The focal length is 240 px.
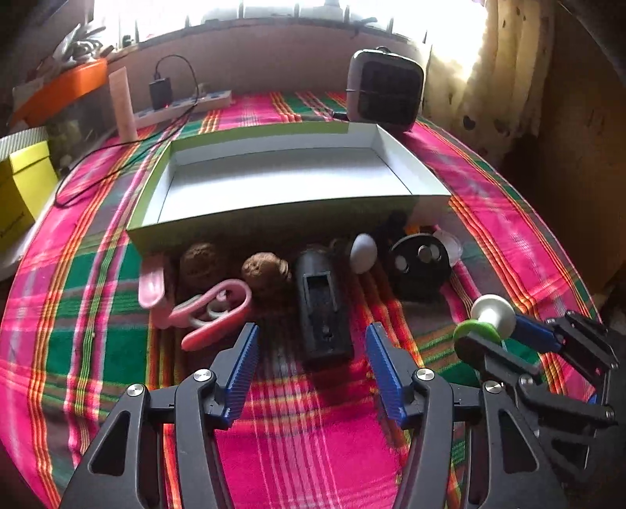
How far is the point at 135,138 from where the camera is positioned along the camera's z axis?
0.291 m

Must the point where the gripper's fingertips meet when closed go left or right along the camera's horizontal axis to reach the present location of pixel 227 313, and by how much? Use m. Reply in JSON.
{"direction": "left", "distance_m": 0.044}

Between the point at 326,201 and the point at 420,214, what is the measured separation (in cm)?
8.3

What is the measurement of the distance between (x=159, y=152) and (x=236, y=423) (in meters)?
0.332

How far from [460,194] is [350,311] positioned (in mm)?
211

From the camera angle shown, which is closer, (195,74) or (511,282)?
(511,282)

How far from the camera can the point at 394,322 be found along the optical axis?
5.37 inches

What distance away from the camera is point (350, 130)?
0.814ft

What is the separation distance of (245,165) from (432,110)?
724 mm

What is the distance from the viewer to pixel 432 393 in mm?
64

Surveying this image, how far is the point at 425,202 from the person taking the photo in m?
0.165

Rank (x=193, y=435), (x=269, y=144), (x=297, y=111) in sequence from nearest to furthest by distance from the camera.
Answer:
1. (x=193, y=435)
2. (x=269, y=144)
3. (x=297, y=111)

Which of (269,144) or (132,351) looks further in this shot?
(269,144)

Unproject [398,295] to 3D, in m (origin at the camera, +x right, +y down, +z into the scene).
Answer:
(0.055, 0.019, 0.148)

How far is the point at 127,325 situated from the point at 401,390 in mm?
157

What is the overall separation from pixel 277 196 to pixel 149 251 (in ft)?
0.367

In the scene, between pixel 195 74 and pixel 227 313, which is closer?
pixel 227 313

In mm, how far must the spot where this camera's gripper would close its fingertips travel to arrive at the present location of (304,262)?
37

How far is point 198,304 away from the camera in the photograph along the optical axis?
116 millimetres

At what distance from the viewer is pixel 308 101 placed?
42.3cm

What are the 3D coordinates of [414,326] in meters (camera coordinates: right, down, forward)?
(0.062, 0.037, 0.135)

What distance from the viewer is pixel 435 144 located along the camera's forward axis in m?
0.335

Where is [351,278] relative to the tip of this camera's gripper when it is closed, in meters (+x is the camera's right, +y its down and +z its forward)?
(0.025, -0.027, 0.024)

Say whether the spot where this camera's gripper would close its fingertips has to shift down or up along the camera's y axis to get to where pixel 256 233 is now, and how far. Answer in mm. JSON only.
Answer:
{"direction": "up", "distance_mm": 55}

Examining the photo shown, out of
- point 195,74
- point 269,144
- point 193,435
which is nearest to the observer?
point 193,435

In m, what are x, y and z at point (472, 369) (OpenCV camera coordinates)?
(0.100, 0.065, 0.117)

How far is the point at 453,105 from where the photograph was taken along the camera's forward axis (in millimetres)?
567
